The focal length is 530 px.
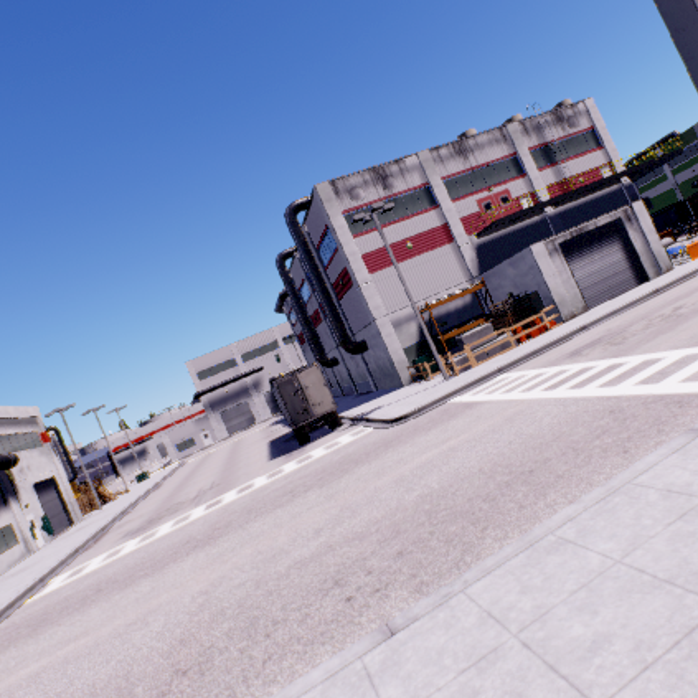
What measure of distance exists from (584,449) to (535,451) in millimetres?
1353

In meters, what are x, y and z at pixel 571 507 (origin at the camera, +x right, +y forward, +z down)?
(2.93, 6.74, 2.06)

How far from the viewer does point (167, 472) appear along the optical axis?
64860mm

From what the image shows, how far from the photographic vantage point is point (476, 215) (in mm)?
37793

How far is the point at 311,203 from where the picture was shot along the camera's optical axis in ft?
128

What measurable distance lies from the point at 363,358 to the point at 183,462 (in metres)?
42.7

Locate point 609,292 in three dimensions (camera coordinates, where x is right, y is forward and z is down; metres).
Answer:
(15.92, 30.37, -3.43)

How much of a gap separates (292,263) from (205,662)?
1935 inches

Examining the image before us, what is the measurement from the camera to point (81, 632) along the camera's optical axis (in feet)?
44.5

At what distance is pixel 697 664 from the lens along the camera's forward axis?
11.8 feet

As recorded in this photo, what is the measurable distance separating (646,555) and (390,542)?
520 centimetres

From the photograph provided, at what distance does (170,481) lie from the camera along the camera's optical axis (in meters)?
52.4

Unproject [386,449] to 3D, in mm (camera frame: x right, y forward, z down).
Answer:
(1384, 18162, 3380)

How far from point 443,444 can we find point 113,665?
28.8 feet

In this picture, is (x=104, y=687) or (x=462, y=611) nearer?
(x=462, y=611)

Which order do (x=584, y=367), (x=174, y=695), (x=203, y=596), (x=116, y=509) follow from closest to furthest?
(x=174, y=695) → (x=203, y=596) → (x=584, y=367) → (x=116, y=509)

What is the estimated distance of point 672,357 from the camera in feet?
41.2

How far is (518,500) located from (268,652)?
4.31 m

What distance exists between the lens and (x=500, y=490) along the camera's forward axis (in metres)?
9.38

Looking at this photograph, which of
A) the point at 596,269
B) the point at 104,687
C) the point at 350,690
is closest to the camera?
the point at 350,690

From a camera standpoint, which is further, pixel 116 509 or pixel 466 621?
pixel 116 509

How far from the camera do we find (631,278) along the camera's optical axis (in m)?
30.8

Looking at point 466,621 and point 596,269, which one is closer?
point 466,621
